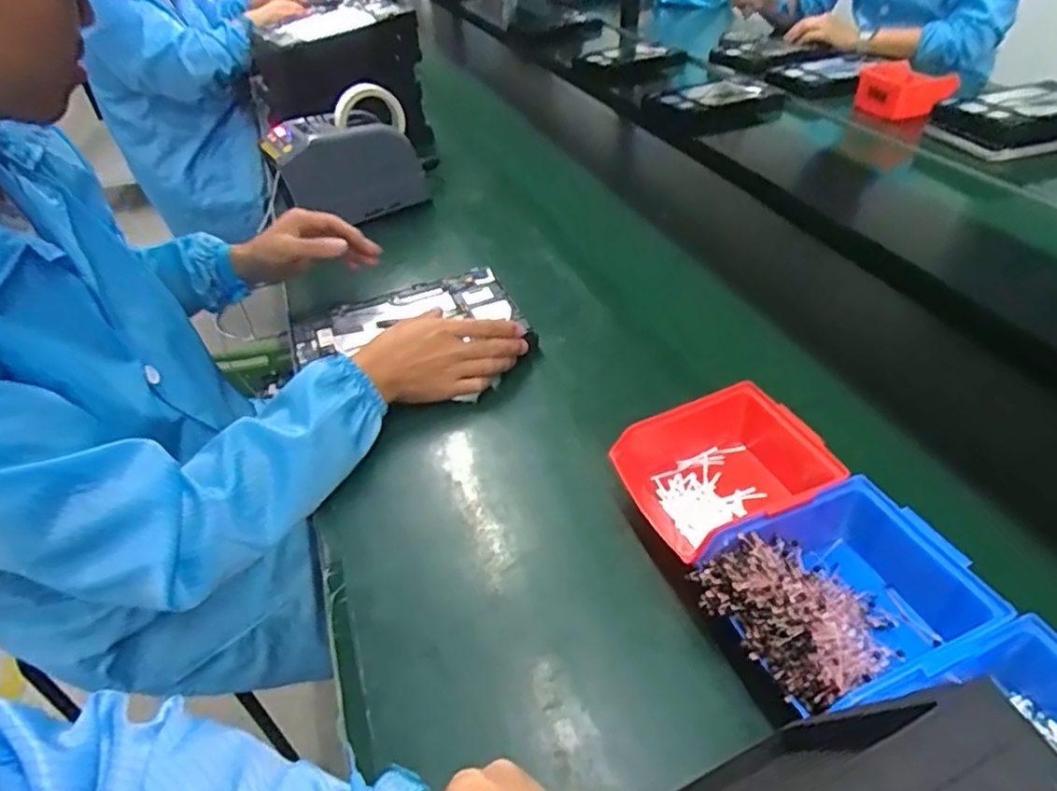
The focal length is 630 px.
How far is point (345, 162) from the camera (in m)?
0.884
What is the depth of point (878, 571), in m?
0.373
